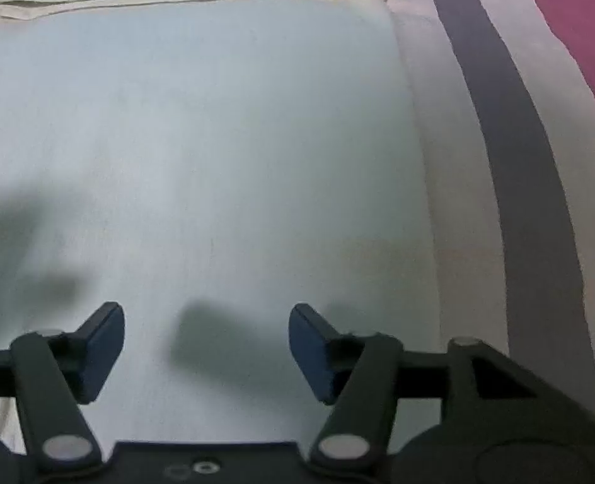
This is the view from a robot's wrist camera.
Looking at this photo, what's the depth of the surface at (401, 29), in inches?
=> 12.7 in
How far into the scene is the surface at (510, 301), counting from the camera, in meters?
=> 0.210 m
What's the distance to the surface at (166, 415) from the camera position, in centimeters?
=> 18.1 cm
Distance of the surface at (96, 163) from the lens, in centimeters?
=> 25.1 cm
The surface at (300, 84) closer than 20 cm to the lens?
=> no
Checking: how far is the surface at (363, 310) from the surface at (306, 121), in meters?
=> 0.119 m
